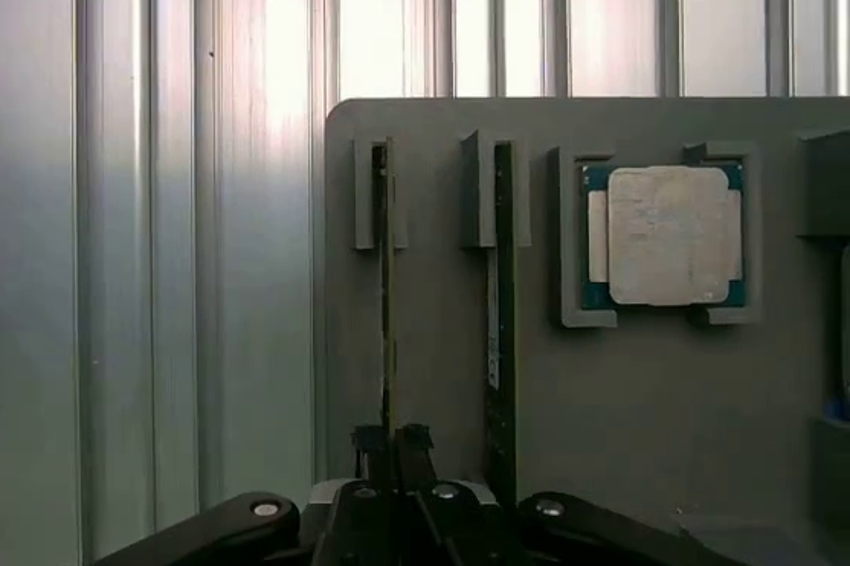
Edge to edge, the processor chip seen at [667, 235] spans 3.9 centimeters.
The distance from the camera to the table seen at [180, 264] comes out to 20.3 centimeters.
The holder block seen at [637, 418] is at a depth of 19.8 centimeters.
